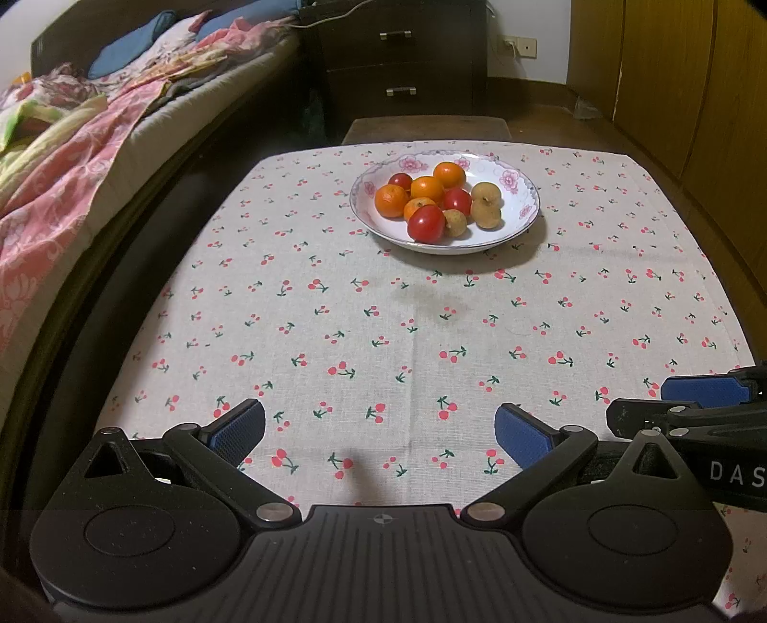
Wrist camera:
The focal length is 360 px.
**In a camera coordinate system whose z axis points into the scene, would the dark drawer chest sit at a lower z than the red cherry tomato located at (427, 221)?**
no

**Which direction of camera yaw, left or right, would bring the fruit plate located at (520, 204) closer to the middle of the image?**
right

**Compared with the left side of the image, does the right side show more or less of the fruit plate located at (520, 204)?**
more

